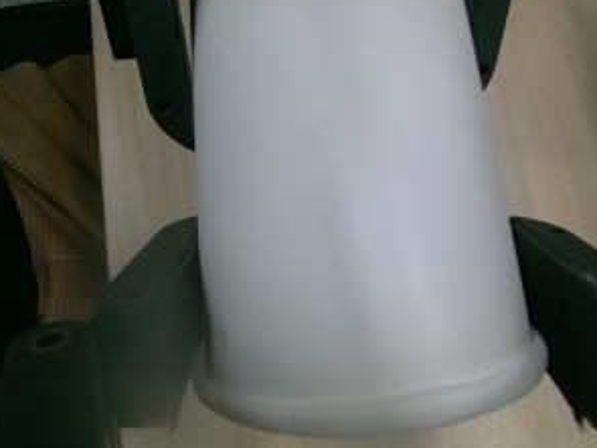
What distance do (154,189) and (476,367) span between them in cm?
12.9

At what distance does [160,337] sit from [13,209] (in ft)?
0.711

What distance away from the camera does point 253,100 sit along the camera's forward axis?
0.208ft

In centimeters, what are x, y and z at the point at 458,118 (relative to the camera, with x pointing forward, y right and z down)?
(6.5, 2.4, -1.6)

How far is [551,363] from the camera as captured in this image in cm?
7.1

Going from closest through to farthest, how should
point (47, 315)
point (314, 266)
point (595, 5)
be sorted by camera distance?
point (314, 266), point (595, 5), point (47, 315)

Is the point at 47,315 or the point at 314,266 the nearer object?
the point at 314,266

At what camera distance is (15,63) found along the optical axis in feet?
1.046

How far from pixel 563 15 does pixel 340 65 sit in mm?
156

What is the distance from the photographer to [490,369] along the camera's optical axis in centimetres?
6.1

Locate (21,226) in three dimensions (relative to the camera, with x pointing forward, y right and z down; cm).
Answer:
(23.2, -14.3, 0.1)

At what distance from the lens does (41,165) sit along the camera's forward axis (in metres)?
0.243

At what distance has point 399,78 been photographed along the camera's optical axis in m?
0.062

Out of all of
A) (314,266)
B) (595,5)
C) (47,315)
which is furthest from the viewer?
(47,315)

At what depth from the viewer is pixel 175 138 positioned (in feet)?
0.297

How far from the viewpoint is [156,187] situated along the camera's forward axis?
15.9 centimetres

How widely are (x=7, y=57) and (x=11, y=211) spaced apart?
0.157 m

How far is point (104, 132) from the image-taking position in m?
0.163

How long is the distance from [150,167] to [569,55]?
164 millimetres

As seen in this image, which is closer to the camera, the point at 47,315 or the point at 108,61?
the point at 108,61

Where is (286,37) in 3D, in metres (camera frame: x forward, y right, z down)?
(0.063, -0.002, -0.027)

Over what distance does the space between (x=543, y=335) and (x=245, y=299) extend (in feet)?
0.165

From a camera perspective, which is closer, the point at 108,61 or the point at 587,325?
the point at 587,325
